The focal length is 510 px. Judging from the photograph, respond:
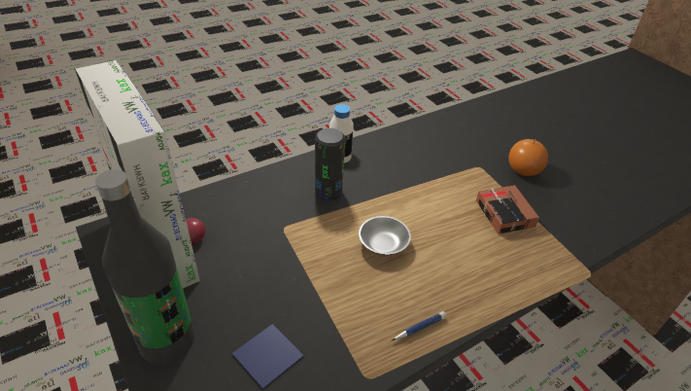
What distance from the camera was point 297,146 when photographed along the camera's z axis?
2562mm

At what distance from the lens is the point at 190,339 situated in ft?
2.36

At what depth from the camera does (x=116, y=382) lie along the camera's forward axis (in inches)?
63.70

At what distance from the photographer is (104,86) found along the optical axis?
27.15 inches

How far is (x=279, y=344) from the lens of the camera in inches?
28.84

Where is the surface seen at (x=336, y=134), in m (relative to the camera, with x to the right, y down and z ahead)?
(-0.014, -0.107, 0.895)

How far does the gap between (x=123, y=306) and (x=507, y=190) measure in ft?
2.26

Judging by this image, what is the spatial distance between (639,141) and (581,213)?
0.34 meters

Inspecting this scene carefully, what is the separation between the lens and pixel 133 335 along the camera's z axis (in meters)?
0.68

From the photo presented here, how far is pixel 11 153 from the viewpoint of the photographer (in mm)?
2424

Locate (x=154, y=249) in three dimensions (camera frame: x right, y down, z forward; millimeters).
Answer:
(-218, 61, 589)

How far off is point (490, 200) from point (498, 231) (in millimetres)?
64

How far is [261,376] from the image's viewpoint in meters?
0.70

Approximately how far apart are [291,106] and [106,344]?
156.8cm

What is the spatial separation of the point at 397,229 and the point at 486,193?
0.650ft

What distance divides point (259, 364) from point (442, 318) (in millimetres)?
278

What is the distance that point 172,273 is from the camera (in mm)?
627

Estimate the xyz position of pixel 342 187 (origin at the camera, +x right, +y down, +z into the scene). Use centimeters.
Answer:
(-0.5, -1.6, 97.2)

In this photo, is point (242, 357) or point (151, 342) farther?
point (242, 357)
